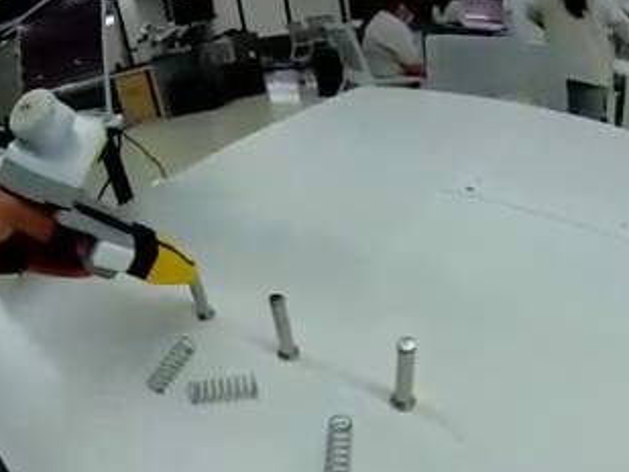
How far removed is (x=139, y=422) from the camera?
285 mm

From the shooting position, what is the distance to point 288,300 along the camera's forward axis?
0.397 m

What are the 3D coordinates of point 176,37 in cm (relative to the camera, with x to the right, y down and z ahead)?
(-167.1, -264.4, 497.1)

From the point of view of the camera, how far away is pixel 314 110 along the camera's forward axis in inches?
40.31

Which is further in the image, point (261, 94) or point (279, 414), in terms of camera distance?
point (261, 94)

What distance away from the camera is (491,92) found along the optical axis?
1210mm

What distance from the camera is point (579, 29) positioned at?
1807 millimetres

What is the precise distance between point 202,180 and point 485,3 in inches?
123.12

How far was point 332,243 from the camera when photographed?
1.554 feet

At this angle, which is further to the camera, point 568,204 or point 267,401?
point 568,204

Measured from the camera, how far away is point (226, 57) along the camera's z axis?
517.6 cm

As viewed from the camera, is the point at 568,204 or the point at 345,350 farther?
the point at 568,204

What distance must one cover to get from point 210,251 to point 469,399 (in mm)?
333

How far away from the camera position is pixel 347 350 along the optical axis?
0.331 metres

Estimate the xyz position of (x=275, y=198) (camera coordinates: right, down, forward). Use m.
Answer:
(-0.053, -0.053, 0.597)

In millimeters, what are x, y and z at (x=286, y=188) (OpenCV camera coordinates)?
(-40, -70, 623)

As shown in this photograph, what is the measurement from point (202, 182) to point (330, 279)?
1.221 ft

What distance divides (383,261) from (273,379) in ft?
0.587

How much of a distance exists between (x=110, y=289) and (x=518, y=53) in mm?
1306

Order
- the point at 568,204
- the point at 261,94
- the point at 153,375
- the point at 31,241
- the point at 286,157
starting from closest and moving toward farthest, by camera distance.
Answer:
the point at 31,241 → the point at 153,375 → the point at 568,204 → the point at 286,157 → the point at 261,94

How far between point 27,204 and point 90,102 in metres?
0.375

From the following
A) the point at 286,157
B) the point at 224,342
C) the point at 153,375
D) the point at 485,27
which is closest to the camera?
the point at 153,375

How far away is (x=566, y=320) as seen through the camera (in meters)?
0.331
